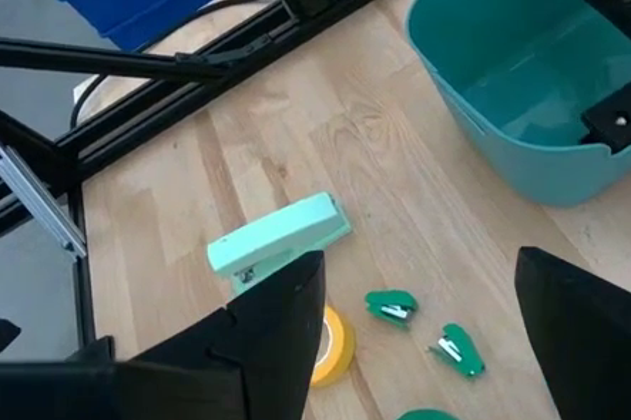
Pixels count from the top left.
To bring the tool in line with the mint-green stapler, nudge it left.
The left/right gap between the gripper fingers and the yellow tape measures 0.040 m left.
In the camera picture, the jaws need to travel toward the yellow tape by going down.
The mint-green stapler sits 0.386 m from the camera.
